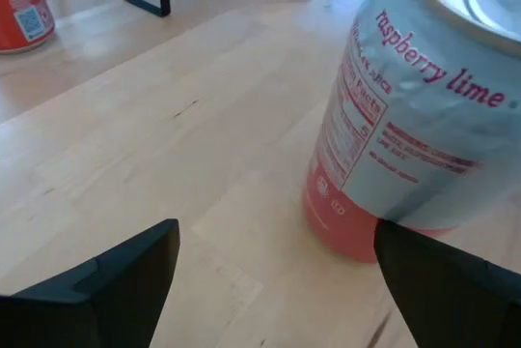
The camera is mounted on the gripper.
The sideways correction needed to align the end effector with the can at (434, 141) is 3.7 cm to the right.
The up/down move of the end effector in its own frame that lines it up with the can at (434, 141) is 3.7 cm up.
